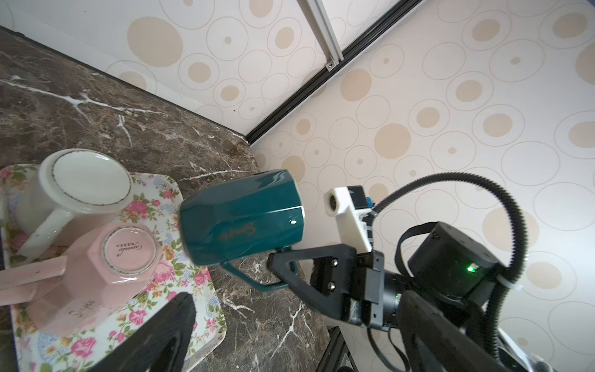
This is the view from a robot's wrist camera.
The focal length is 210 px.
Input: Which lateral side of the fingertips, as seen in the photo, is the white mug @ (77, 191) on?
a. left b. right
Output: a. left
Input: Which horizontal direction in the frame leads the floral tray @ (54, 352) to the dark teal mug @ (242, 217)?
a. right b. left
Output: a. right
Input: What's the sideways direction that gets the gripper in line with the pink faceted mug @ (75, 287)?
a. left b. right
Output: a. left
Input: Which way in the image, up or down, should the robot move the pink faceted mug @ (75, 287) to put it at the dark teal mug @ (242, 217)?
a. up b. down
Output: a. up
